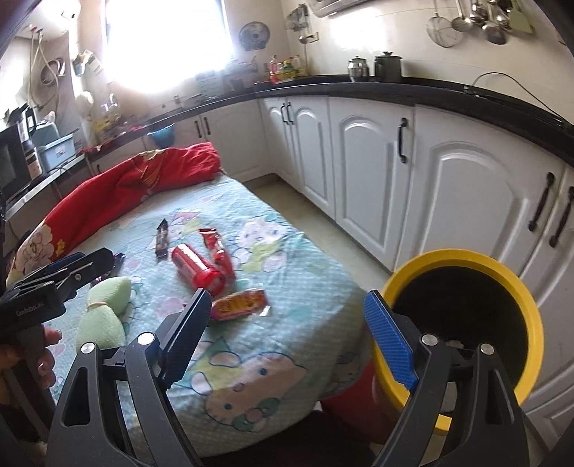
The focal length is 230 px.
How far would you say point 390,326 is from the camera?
8.0 cm

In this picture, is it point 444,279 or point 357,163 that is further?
point 357,163

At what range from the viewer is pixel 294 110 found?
1006 millimetres

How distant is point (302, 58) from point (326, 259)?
1930 millimetres

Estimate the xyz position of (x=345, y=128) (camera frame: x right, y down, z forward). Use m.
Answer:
(0.207, -0.372, 0.723)

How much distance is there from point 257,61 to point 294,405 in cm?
220.4

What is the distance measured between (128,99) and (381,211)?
6.767ft

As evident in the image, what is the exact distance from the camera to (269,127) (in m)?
1.378

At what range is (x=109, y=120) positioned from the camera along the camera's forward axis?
1.220 m

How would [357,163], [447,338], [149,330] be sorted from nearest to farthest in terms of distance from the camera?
[149,330], [447,338], [357,163]

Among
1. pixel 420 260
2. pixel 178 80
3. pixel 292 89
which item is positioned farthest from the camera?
pixel 178 80

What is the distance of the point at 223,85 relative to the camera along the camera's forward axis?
1.592 meters

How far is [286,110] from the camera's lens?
1.057 m

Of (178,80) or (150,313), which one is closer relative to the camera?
(150,313)

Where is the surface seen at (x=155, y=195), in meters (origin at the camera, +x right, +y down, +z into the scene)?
(-0.339, -0.097, 0.508)

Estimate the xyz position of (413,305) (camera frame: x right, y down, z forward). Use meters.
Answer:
(0.203, 0.115, 0.308)

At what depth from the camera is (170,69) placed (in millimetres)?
1351

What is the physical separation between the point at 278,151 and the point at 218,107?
0.511m

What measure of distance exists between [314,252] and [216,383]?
0.176 meters

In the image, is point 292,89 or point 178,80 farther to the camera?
point 178,80

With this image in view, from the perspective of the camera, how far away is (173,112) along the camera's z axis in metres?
1.501

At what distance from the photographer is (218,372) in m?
0.165

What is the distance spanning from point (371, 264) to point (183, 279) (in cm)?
85.7
